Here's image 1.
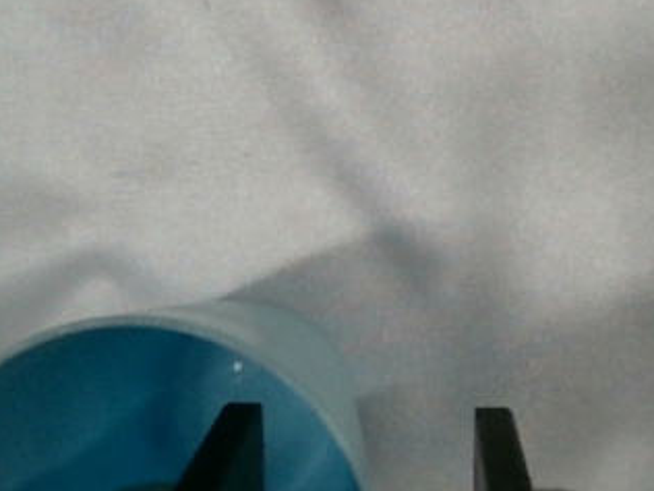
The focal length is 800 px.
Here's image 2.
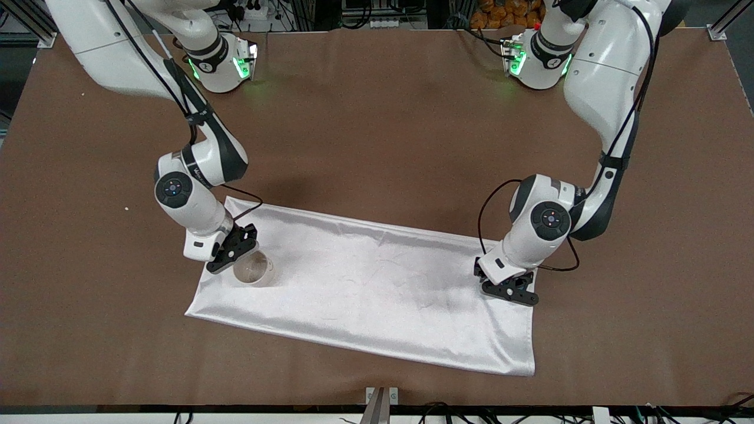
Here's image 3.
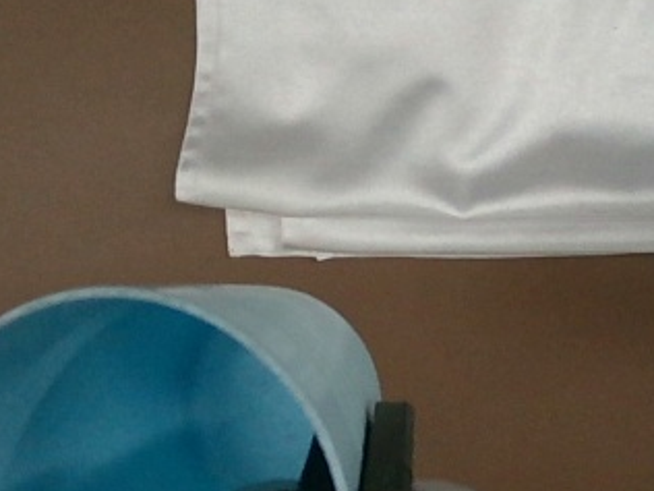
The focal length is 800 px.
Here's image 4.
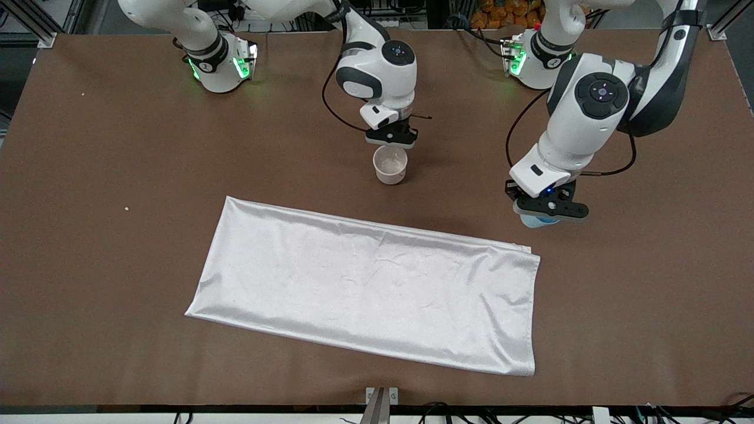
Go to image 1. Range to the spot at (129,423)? 19.7 cm
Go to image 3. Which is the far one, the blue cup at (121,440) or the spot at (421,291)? The spot at (421,291)
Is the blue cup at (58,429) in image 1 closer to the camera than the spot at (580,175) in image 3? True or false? True
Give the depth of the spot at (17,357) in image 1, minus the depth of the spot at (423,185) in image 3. -23.1 cm
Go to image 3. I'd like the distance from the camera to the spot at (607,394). 39.6 cm
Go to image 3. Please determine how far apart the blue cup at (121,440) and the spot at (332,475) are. 7.0 cm
